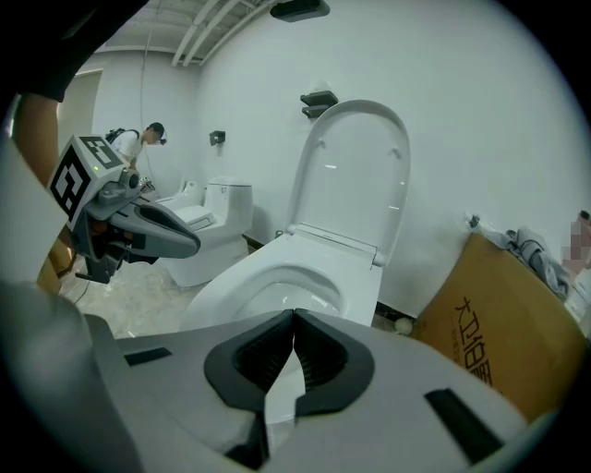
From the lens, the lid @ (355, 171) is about 0.413 m away.
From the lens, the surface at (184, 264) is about 0.696 m away.
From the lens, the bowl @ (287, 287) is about 0.457 m away.
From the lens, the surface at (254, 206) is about 1.118 m away.
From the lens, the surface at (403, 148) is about 0.318 m away.
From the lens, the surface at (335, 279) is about 0.359 m away.
